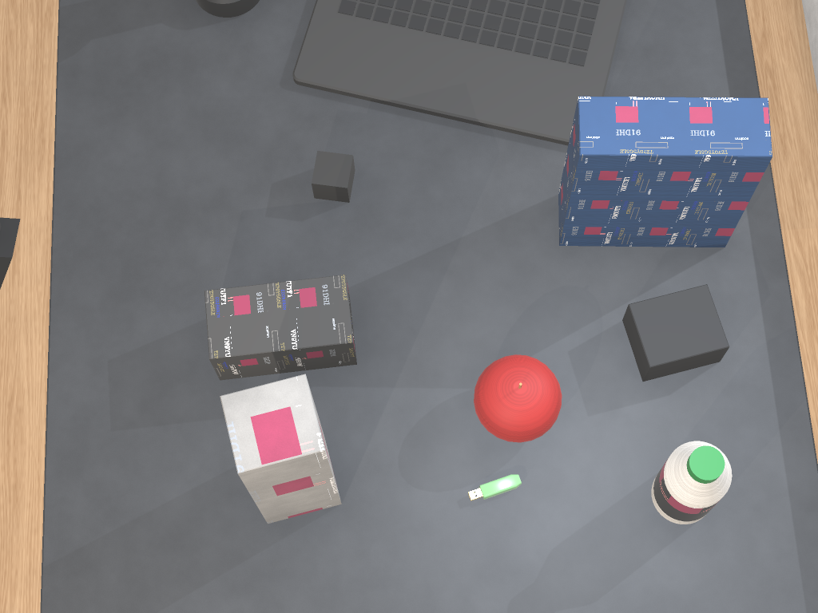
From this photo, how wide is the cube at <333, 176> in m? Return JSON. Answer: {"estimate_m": 0.04}
